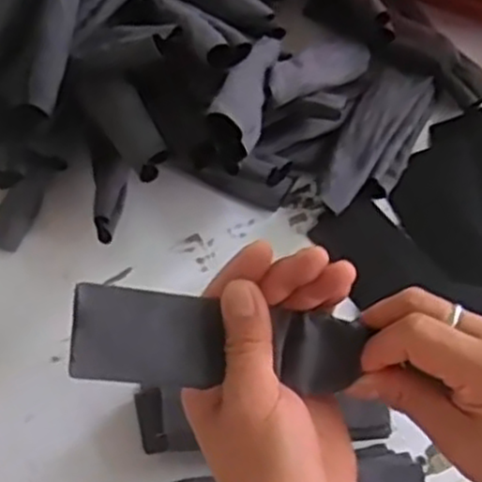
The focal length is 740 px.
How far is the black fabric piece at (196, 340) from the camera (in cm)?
34.5
